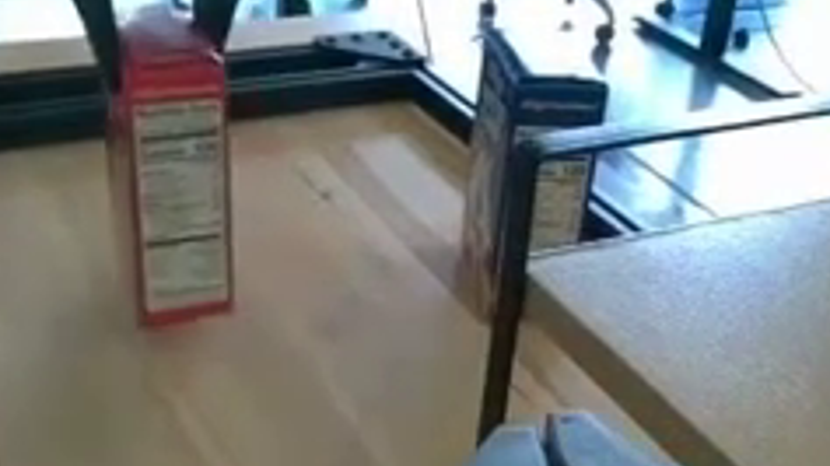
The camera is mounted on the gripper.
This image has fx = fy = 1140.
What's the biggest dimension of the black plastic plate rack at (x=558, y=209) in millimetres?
Not in the image
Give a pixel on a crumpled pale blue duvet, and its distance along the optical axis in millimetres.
Not in the image
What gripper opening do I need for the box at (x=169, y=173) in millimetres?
Roughly 46 mm
